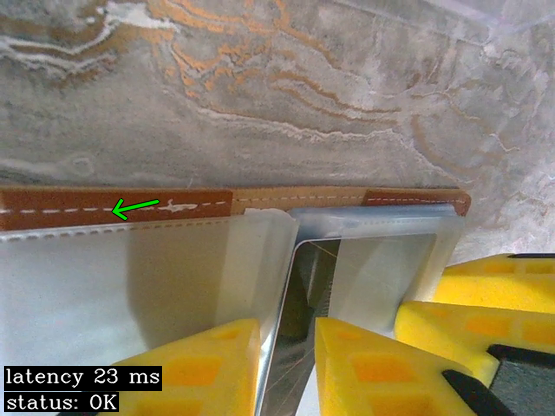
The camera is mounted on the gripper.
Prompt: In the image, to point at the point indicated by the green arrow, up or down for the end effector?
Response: Up

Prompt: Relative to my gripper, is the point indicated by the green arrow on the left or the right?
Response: Left

